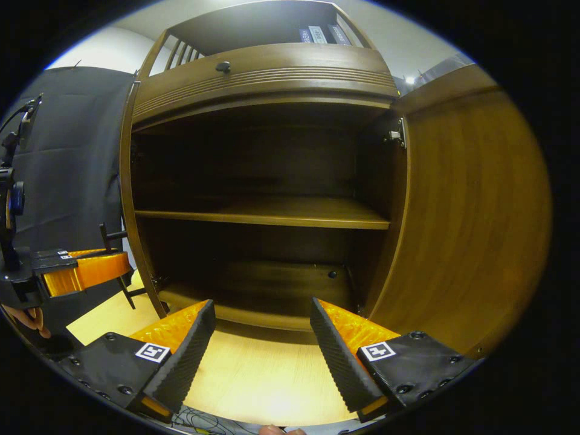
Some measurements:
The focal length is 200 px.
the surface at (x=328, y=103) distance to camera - 25 cm
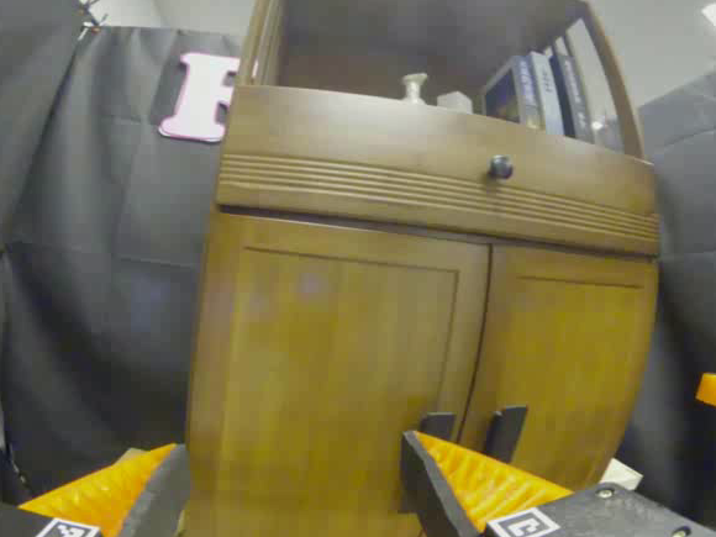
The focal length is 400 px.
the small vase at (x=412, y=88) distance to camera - 61 cm
